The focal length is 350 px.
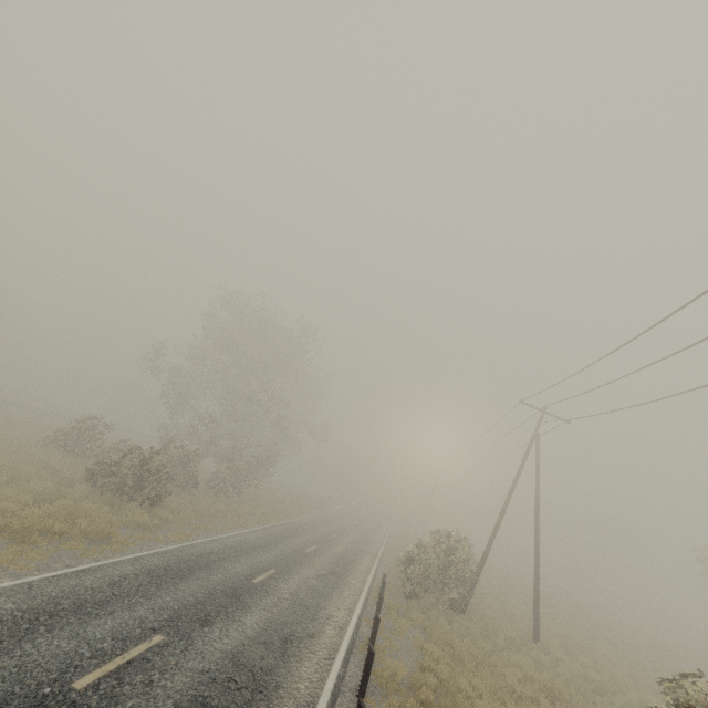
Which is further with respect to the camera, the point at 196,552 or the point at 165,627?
the point at 196,552

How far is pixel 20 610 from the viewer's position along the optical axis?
7039 mm

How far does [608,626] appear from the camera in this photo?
92.6 feet

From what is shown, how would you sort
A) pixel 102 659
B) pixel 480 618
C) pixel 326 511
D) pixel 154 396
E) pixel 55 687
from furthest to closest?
pixel 154 396 → pixel 326 511 → pixel 480 618 → pixel 102 659 → pixel 55 687

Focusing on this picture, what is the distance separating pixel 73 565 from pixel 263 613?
18.0ft

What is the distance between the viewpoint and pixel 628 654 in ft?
66.6

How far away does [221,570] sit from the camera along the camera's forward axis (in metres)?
12.5

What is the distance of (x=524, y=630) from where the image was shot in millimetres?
18047

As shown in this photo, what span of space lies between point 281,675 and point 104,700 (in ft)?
11.9

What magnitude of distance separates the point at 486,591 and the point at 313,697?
2335 cm

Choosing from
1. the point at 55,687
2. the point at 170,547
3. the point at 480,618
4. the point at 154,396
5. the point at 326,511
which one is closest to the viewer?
the point at 55,687

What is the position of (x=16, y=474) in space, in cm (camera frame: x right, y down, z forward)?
(-1529, 543, 1602)

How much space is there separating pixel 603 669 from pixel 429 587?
7.94 metres

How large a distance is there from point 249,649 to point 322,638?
275 centimetres

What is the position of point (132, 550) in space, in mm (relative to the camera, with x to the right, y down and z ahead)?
(-7749, 6860, 12367)

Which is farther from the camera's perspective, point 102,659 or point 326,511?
point 326,511

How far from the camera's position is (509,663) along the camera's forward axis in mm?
13398

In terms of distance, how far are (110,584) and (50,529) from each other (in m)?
4.39

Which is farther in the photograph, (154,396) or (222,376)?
(154,396)

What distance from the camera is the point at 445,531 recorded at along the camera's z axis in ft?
99.7

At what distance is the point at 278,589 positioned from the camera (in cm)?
1255
